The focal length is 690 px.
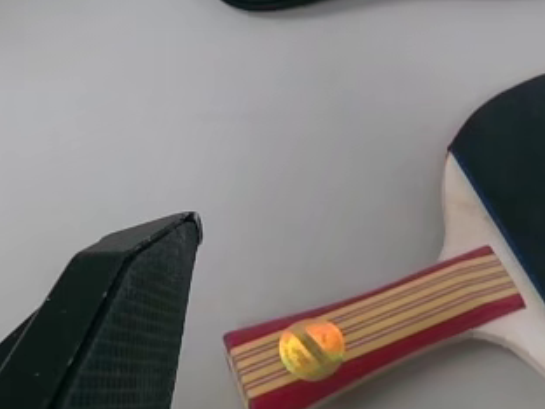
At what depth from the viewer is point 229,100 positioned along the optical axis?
27.3 centimetres

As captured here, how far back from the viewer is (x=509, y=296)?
0.653 feet

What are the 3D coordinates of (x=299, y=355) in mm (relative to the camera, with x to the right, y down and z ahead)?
(7, 38, 179)

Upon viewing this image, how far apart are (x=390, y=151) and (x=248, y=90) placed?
2.43 inches

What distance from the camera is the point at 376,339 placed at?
0.186 m

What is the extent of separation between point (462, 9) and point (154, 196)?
15.9cm

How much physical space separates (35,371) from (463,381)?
0.168 m

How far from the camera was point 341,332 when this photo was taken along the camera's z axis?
0.597 ft

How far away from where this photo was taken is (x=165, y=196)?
24.9cm

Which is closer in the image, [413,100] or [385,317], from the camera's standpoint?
[385,317]

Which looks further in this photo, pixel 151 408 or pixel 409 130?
pixel 409 130

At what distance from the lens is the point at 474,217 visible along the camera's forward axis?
221mm

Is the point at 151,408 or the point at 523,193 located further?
the point at 523,193

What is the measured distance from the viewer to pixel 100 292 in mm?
76

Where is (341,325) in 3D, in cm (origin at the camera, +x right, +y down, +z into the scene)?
(1.9, 3.2, 18.6)

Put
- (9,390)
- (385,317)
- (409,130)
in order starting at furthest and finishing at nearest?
(409,130) → (385,317) → (9,390)

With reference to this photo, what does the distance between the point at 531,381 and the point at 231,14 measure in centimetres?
18.9

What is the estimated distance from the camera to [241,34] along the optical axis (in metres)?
0.290

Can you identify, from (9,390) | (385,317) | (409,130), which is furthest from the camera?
(409,130)

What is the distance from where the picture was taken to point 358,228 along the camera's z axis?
0.242 metres

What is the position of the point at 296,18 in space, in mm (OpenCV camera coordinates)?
(10, -80, 295)

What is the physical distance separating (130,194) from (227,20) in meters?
0.092

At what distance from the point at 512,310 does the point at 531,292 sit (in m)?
0.013
